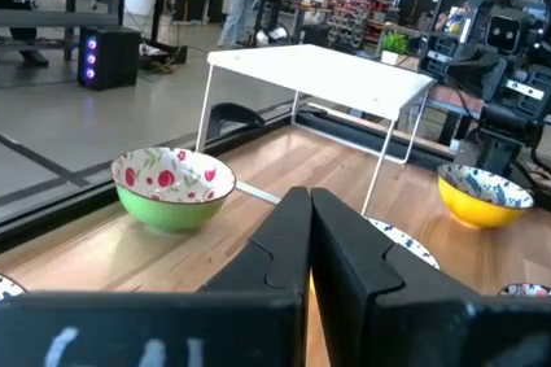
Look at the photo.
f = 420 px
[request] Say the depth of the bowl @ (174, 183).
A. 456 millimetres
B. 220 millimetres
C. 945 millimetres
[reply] A. 456 millimetres
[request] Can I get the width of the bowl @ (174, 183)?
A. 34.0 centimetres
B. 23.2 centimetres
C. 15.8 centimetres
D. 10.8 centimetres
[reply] D. 10.8 centimetres
